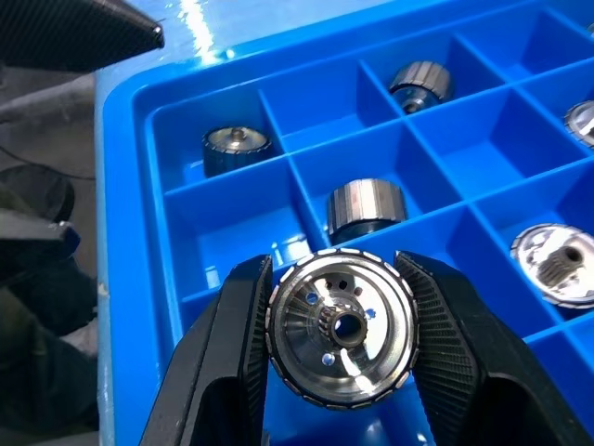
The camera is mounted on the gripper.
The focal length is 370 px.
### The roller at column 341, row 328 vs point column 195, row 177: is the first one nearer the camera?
yes

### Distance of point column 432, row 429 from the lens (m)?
0.079 m

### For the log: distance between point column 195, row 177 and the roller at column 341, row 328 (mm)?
139 mm

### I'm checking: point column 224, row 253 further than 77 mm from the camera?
yes

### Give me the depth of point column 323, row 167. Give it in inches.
6.7 in

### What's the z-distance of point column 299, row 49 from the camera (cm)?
17.7 cm

